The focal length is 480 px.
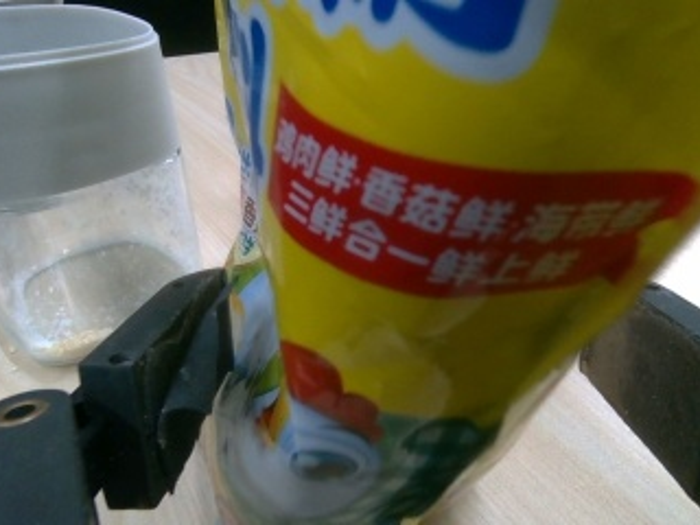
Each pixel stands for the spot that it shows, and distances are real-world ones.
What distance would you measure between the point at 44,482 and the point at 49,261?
0.13 meters

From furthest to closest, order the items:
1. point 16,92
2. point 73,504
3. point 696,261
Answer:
point 696,261
point 16,92
point 73,504

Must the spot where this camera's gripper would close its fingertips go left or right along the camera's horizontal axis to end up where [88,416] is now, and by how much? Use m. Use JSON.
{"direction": "left", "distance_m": 0.048}

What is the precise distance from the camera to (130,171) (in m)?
0.15

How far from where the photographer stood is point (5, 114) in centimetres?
12.3

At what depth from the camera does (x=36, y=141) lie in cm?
13.0

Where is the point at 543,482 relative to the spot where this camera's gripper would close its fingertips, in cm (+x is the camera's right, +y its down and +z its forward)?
(4.7, 6.0, 2.9)

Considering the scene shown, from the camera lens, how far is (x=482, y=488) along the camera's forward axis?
0.457 ft

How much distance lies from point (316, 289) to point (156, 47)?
0.445 feet

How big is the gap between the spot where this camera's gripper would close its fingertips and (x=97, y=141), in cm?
9.7

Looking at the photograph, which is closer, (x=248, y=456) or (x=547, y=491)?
(x=248, y=456)

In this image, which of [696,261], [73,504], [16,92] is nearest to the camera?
[73,504]

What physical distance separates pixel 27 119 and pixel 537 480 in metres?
0.18

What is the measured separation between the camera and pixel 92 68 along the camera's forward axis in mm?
129

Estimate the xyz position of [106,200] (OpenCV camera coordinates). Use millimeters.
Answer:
(-77, -20, 152)

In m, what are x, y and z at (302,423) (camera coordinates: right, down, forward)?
(-0.005, 0.018, 0.052)

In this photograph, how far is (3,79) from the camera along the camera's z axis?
0.12 m

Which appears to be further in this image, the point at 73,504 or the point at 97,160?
the point at 97,160

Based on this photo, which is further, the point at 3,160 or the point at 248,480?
the point at 3,160

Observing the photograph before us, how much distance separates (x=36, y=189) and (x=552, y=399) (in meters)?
0.18

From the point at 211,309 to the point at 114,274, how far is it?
0.10 m

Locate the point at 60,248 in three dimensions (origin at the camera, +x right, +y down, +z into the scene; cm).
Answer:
(-9.3, -0.5, 15.4)

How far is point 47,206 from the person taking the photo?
0.470 ft

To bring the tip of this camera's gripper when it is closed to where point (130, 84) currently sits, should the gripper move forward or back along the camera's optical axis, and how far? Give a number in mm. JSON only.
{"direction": "forward", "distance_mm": 26}

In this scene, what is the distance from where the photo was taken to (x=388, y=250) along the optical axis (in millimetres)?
39

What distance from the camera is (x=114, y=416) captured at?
0.07m
